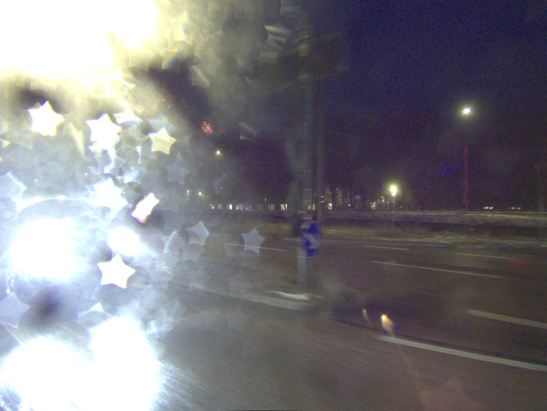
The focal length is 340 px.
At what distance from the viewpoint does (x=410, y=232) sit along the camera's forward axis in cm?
1545

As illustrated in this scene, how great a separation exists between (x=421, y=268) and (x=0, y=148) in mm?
33519

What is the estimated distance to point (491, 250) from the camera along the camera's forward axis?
1235 cm

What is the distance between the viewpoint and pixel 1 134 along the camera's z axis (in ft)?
91.9

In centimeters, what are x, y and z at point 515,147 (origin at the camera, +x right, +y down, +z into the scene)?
(2853, -664, 4101)

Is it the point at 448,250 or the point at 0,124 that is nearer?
the point at 448,250

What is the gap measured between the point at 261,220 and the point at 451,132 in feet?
144

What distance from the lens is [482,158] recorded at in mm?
48630

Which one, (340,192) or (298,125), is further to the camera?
(340,192)

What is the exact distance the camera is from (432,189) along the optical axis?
4802 centimetres

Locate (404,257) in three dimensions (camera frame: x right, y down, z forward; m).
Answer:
(3.87, 1.49, 10.17)

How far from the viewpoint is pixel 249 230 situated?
18.4 meters

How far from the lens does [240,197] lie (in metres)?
66.9

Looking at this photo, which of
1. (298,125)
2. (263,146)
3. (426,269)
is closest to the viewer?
(298,125)

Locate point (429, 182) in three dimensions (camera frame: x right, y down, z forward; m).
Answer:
(22.04, -3.13, 48.70)

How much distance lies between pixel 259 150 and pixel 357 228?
54216mm

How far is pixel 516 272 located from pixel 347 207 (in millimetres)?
46199

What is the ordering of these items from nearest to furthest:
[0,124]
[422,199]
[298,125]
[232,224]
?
[298,125] → [232,224] → [0,124] → [422,199]

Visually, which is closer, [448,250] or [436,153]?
[448,250]

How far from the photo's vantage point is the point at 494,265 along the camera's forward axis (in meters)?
9.07

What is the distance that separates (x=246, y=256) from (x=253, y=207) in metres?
53.1

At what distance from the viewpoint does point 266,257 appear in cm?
1014

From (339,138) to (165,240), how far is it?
1676 inches
